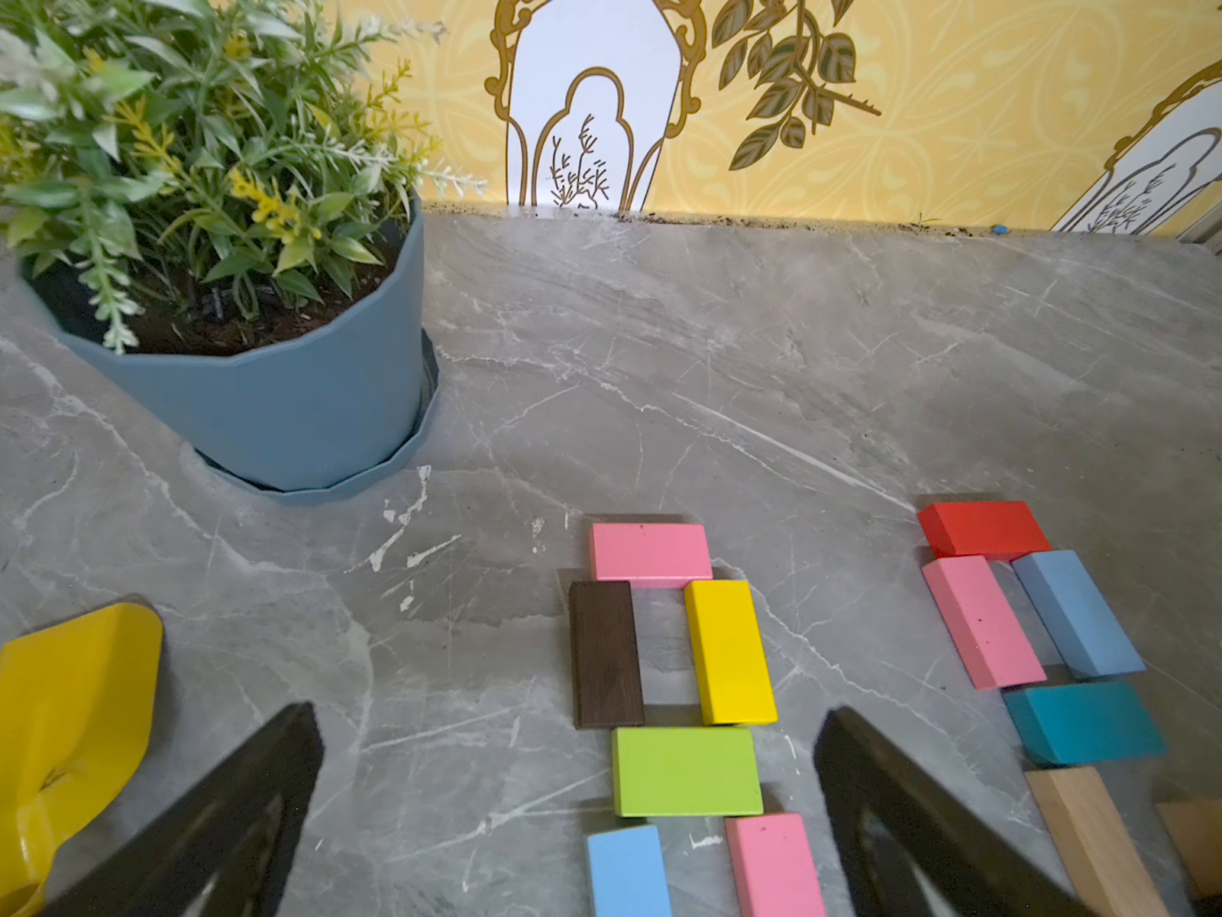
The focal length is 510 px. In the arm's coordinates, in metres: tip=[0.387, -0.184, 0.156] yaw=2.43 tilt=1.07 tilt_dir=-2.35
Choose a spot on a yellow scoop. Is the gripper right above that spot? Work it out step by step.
Yellow scoop: pixel (63, 720)
Where the gripper would land: (517, 778)
Offset right in the image: about -0.172 m
Offset up in the image: about 0.016 m
Image right, in the arm's axes = (cos(yaw), sin(yaw)) = (cos(2.43), sin(2.43)) = (-0.757, 0.653)
Image up, in the arm's axes = (-sin(yaw), cos(yaw)) = (-0.653, -0.757)
Move = offset right * image right + offset up * image up = -0.172 * (-0.757, 0.653) + 0.016 * (-0.653, -0.757) = (0.120, -0.124) m
Goal = tip + move = (0.387, -0.184) + (0.120, -0.124) = (0.507, -0.308) m
Distance to move = sqrt(0.120^2 + (-0.124)^2) = 0.173 m
Lined up (within 0.02 m)? 0.173 >= 0.02, so no
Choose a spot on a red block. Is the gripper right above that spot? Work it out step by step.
Red block: pixel (994, 529)
Where the gripper would land: (517, 778)
Offset right in the image: about 0.266 m
Offset up in the image: about 0.113 m
Image right, in the arm's axes = (cos(yaw), sin(yaw)) = (cos(2.43), sin(2.43)) = (-0.757, 0.653)
Image up, in the arm's axes = (-sin(yaw), cos(yaw)) = (-0.653, -0.757)
Move = offset right * image right + offset up * image up = 0.266 * (-0.757, 0.653) + 0.113 * (-0.653, -0.757) = (-0.275, 0.088) m
Goal = tip + move = (0.387, -0.184) + (-0.275, 0.088) = (0.112, -0.096) m
Distance to move = sqrt((-0.275)^2 + 0.088^2) = 0.289 m
Lined up (within 0.02 m)? 0.289 >= 0.02, so no
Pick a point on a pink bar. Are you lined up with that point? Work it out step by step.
Pink bar: pixel (1000, 660)
Where the gripper would land: (517, 778)
Offset right in the image: about 0.238 m
Offset up in the image: about 0.047 m
Image right, in the arm's axes = (cos(yaw), sin(yaw)) = (cos(2.43), sin(2.43)) = (-0.757, 0.653)
Image up, in the arm's axes = (-sin(yaw), cos(yaw)) = (-0.653, -0.757)
Move = offset right * image right + offset up * image up = 0.238 * (-0.757, 0.653) + 0.047 * (-0.653, -0.757) = (-0.211, 0.120) m
Goal = tip + move = (0.387, -0.184) + (-0.211, 0.120) = (0.176, -0.064) m
Distance to move = sqrt((-0.211)^2 + 0.120^2) = 0.243 m
Lined up (within 0.02 m)? 0.243 >= 0.02, so no
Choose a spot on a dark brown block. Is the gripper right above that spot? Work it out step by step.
Dark brown block: pixel (602, 616)
Where the gripper would land: (517, 778)
Offset right in the image: about 0.037 m
Offset up in the image: about 0.061 m
Image right, in the arm's axes = (cos(yaw), sin(yaw)) = (cos(2.43), sin(2.43)) = (-0.757, 0.653)
Image up, in the arm's axes = (-sin(yaw), cos(yaw)) = (-0.653, -0.757)
Move = offset right * image right + offset up * image up = 0.037 * (-0.757, 0.653) + 0.061 * (-0.653, -0.757) = (-0.068, -0.022) m
Goal = tip + move = (0.387, -0.184) + (-0.068, -0.022) = (0.319, -0.206) m
Distance to move = sqrt((-0.068)^2 + (-0.022)^2) = 0.071 m
Lined up (within 0.02 m)? 0.071 >= 0.02, so no
